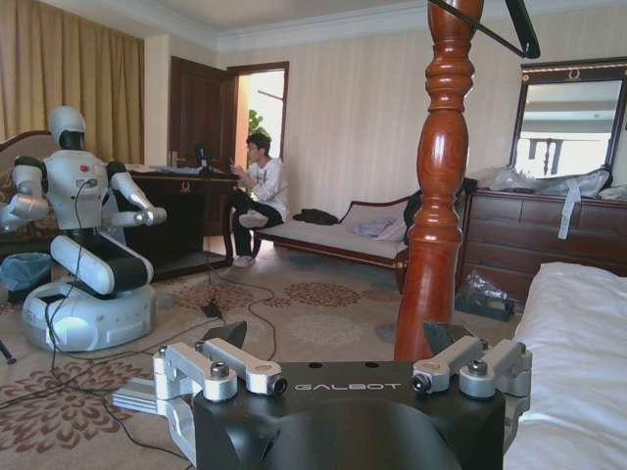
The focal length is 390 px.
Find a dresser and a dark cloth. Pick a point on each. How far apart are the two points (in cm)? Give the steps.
Dresser: pixel (512, 227), depth ≈ 287.6 cm
Dark cloth: pixel (312, 215), depth ≈ 407.6 cm
Difference across the image ≈ 152.2 cm
Depth difference = 407.6 - 287.6 = 120.0 cm
Straight-line distance = √(difference across the image² + depth difference²) = √(152.2² + 120.0²) = 193.8 cm
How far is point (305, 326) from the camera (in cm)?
229.9
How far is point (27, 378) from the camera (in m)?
1.53
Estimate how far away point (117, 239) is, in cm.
243.9
